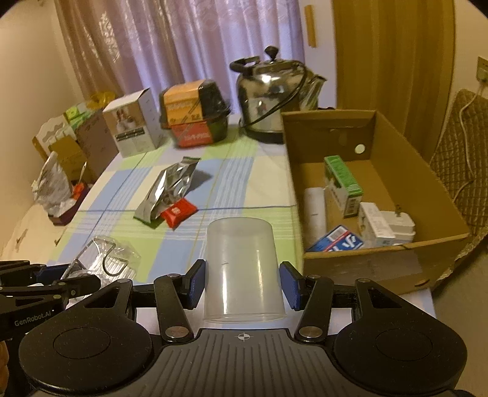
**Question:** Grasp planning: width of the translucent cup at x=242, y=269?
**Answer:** Roughly 1.7 inches

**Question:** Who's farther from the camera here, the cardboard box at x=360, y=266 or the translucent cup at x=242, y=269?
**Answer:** The cardboard box

